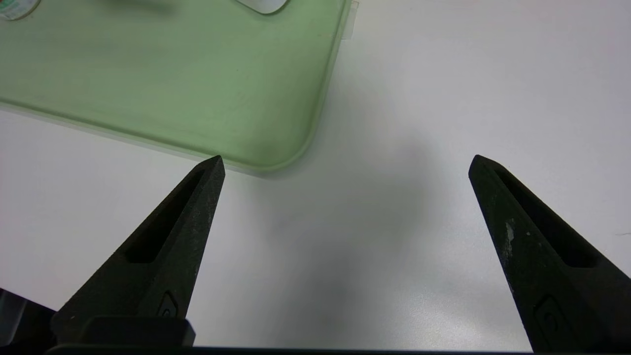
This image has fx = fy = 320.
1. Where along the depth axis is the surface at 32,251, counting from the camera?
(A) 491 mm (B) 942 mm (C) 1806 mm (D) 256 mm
D
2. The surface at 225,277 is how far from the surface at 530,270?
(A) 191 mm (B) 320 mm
A
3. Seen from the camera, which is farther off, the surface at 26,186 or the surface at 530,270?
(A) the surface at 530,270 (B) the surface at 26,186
B
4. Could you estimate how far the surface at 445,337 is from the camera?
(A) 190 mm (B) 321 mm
A
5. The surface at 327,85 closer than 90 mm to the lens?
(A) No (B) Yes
A
